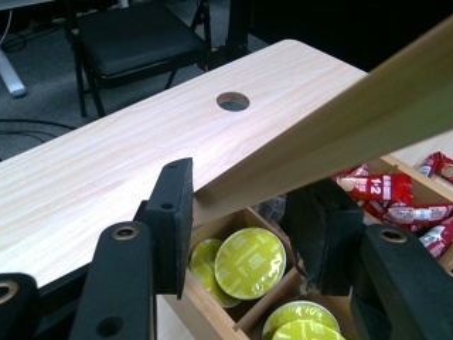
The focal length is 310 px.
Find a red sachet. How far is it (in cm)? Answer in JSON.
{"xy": [374, 187], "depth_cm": 24.5}
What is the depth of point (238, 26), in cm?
150.1
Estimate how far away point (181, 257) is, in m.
0.078
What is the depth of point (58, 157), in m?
0.366
